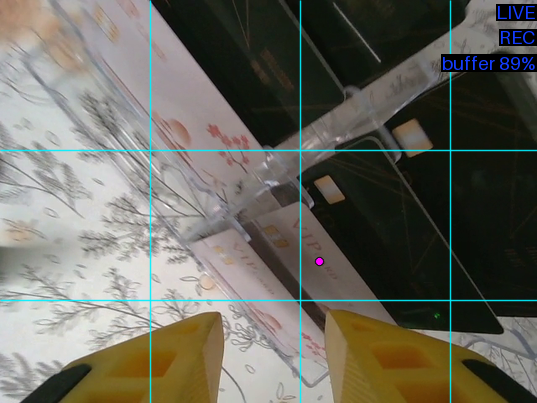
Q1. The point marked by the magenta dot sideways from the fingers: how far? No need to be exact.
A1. 18mm right.

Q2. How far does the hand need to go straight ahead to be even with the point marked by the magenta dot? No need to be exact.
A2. Approx. 39mm.

